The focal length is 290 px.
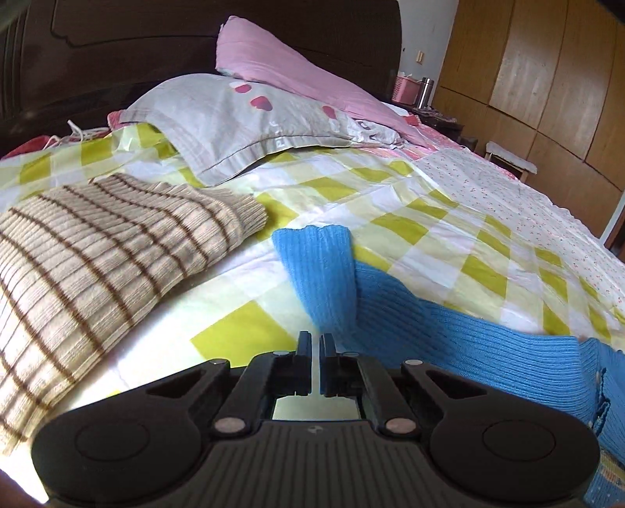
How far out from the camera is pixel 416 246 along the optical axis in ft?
0.958

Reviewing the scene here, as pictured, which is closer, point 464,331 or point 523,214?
point 464,331

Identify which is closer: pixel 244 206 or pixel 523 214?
pixel 244 206

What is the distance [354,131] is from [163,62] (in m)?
0.474

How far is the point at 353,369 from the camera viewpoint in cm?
10.2

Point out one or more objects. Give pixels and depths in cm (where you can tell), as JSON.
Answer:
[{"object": "folded beige striped sweater", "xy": [89, 265], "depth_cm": 13.0}, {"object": "dark headboard", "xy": [117, 47]}]

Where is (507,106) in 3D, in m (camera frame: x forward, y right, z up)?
(1.516, 1.407, 1.202)

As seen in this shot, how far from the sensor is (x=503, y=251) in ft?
1.135

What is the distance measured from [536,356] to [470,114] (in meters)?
2.261

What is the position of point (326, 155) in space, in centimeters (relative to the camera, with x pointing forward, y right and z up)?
(45.1, 1.9, 18.9)

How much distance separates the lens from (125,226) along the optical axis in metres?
0.169

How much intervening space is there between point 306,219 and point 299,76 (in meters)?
0.470

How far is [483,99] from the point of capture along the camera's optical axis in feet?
5.327

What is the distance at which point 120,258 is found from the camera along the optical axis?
5.80 inches

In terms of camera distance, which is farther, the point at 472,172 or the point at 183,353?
the point at 472,172

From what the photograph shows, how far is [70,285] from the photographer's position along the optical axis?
0.382 ft

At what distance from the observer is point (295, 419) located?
0.485 feet

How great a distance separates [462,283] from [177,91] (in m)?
0.497
